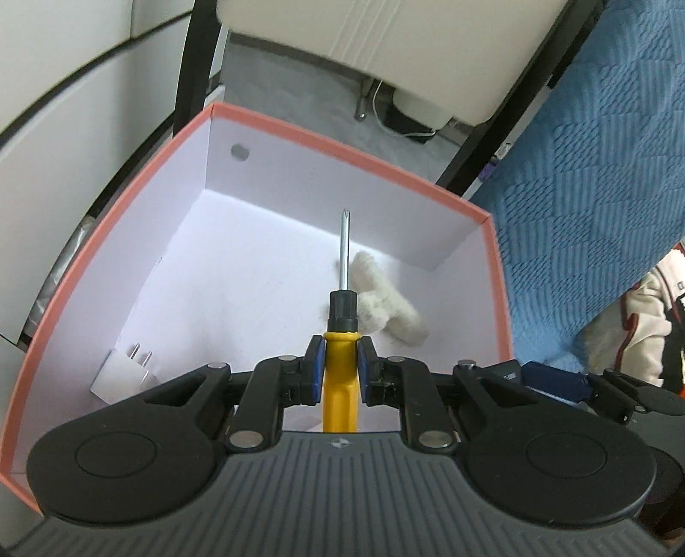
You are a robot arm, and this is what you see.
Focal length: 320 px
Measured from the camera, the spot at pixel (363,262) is 32.6 cm away.
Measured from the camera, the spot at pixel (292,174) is 30.2 cm away.
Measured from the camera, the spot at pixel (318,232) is 35.5 cm away.
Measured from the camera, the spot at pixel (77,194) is 30.6 cm away.
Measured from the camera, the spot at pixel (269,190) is 32.0 cm away.
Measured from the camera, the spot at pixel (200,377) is 8.5 cm away.
